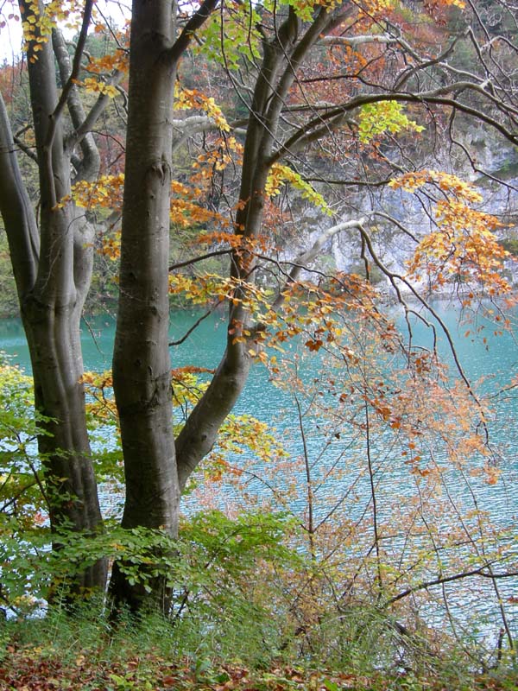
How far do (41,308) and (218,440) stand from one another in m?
2.12

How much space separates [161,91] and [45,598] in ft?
9.06

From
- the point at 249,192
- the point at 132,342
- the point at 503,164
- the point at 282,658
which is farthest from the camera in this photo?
the point at 503,164

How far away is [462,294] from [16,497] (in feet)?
11.5

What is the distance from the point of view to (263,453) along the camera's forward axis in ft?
18.3

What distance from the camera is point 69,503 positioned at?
402 centimetres

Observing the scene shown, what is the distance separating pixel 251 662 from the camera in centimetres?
265

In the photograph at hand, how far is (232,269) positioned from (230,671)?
253cm

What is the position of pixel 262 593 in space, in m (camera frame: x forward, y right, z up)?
(4.08, 0.03, -1.69)

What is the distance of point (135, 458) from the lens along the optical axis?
137 inches

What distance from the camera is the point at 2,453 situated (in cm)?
395

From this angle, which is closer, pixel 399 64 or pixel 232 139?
pixel 232 139

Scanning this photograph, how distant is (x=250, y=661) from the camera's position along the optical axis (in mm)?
2666

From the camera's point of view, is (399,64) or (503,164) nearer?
(399,64)

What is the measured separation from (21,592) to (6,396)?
74.6 inches

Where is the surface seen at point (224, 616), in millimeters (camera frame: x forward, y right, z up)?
(3281, -192, -1483)

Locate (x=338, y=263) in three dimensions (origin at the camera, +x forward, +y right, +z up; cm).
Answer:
(3127, 417, 426)

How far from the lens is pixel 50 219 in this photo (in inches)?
158

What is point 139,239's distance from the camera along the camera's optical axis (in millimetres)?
3236

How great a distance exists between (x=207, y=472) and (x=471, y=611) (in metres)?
2.75

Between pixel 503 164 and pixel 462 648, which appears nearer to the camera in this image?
pixel 462 648

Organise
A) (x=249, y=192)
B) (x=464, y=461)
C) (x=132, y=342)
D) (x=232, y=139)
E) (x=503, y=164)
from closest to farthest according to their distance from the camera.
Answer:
(x=132, y=342), (x=249, y=192), (x=232, y=139), (x=464, y=461), (x=503, y=164)

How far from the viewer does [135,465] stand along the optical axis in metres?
3.50
